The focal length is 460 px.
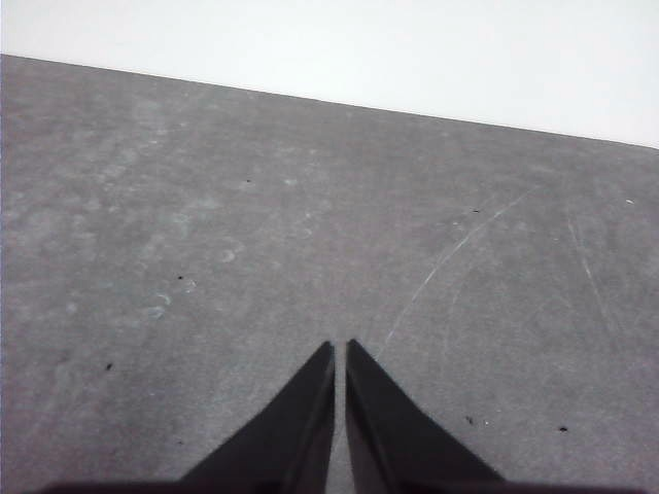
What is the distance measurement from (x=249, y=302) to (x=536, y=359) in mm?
189

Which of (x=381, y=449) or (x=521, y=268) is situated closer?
(x=381, y=449)

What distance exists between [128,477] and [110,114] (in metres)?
0.445

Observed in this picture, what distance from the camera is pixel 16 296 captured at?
281 mm

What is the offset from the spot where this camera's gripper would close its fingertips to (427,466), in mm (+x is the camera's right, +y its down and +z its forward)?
(12, 3, -54)

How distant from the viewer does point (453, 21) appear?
23.97 inches

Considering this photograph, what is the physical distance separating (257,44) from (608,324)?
0.543 metres

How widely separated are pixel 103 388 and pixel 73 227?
0.157m

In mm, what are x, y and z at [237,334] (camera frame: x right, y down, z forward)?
(-60, 54, 280)

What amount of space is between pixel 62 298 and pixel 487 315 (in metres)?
0.277

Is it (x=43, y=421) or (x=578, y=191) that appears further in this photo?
(x=578, y=191)

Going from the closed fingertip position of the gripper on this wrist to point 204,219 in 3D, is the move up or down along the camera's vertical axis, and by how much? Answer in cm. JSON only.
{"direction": "up", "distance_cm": 5.1}

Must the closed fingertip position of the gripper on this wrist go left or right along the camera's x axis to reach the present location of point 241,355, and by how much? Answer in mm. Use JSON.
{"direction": "left", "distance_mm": 56}

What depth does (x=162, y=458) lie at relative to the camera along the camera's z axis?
0.212 m

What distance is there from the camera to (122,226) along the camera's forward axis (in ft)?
1.164

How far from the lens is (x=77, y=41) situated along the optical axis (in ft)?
2.123

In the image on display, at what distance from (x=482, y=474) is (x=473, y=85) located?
66.4cm

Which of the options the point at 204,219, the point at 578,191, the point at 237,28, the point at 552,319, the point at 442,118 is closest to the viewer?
the point at 552,319

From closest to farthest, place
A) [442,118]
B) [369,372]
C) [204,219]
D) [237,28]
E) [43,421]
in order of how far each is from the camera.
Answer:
[369,372] → [43,421] → [204,219] → [237,28] → [442,118]

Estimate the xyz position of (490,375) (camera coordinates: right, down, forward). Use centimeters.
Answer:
(9.2, 7.8, 28.2)

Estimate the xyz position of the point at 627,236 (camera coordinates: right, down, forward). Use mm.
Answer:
(283, -9, 455)

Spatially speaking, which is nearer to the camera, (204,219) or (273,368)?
(273,368)

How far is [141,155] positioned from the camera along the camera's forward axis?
0.457 metres

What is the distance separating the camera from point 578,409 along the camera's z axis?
0.882ft

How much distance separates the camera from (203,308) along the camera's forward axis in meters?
0.294

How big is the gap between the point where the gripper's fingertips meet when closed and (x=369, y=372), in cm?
2.2

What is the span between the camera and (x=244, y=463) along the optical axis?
0.070 meters
